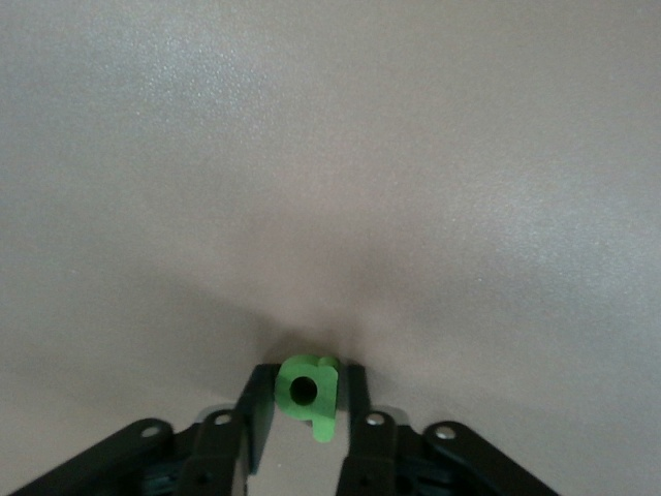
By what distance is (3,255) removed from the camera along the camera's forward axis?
0.505 feet

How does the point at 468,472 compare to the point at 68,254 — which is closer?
the point at 468,472

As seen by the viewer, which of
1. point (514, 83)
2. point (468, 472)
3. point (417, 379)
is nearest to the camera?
point (468, 472)

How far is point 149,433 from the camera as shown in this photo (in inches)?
4.27

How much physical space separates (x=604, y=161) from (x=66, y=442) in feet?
0.780

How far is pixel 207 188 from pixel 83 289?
2.55 inches

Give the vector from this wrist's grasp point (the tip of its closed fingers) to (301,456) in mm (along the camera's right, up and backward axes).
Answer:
(-3, -22, 0)

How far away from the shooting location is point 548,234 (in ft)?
0.471

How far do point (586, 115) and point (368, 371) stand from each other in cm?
12.0

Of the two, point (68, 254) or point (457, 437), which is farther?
point (68, 254)

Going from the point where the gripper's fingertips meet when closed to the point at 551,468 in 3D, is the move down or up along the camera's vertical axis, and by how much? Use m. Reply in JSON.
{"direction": "down", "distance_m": 0.025}

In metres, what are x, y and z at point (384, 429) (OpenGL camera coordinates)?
(0.015, -0.050, -0.114)

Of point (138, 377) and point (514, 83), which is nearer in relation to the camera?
point (514, 83)

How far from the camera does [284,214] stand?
146mm

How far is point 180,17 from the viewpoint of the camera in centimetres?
13.6

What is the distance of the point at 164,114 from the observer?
5.58 inches

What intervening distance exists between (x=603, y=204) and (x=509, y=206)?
3.3cm

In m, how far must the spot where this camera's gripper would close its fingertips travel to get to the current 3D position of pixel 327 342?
0.030

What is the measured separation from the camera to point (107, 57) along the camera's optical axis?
0.139 metres

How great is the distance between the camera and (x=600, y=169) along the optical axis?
13.9 centimetres

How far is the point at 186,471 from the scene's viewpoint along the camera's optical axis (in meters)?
0.088

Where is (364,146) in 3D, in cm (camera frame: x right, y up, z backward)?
(1.1, 3.7, -14.1)

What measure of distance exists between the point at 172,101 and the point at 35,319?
0.338 ft

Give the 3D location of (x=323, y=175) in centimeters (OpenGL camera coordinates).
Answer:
(-0.4, 2.8, -14.3)

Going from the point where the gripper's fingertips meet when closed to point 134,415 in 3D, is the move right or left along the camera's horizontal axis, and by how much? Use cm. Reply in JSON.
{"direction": "left", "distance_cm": 7.2}

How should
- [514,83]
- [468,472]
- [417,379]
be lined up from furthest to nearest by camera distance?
1. [417,379]
2. [514,83]
3. [468,472]

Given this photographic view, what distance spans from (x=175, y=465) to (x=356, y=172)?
4.16 inches
